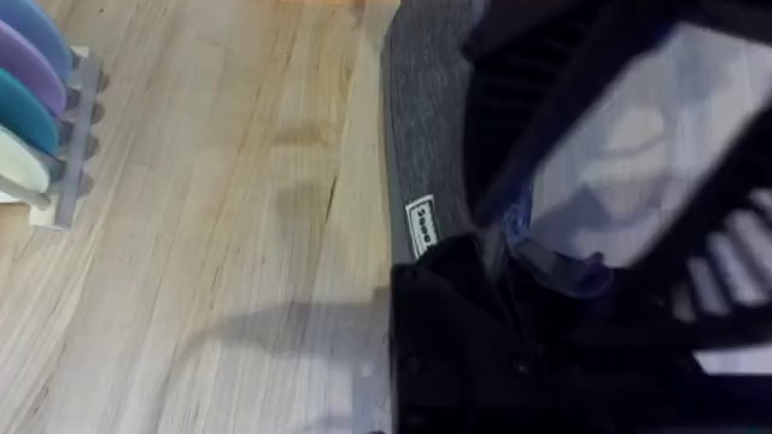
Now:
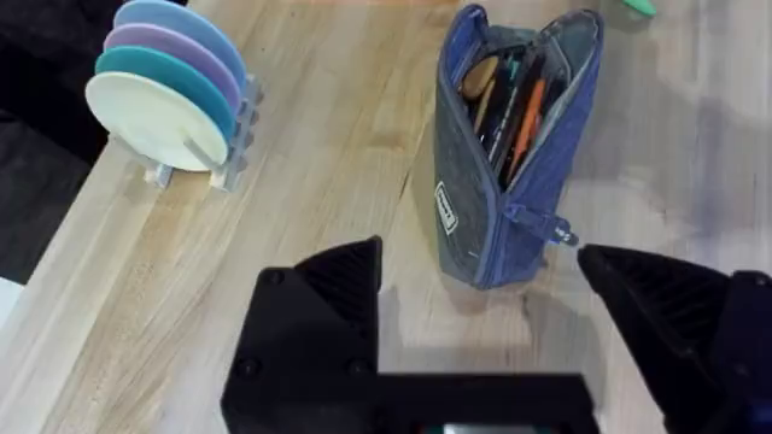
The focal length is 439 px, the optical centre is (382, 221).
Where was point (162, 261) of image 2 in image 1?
out of view
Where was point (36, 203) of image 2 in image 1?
out of view
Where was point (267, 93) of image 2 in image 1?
[114, 73]
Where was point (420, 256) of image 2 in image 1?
[365, 297]
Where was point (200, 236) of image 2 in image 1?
[24, 305]
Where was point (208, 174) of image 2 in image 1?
[23, 207]
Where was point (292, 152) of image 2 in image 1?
[161, 161]
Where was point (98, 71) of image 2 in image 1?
out of view
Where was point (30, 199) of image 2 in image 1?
out of view
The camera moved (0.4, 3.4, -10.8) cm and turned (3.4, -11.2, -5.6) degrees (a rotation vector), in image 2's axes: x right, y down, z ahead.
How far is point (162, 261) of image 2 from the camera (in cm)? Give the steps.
In image 1: out of view, so can't triangulate
Estimated depth ≈ 39.7 cm
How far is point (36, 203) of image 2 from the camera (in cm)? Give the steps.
In image 1: out of view, so can't triangulate
Estimated depth ≈ 149.2 cm
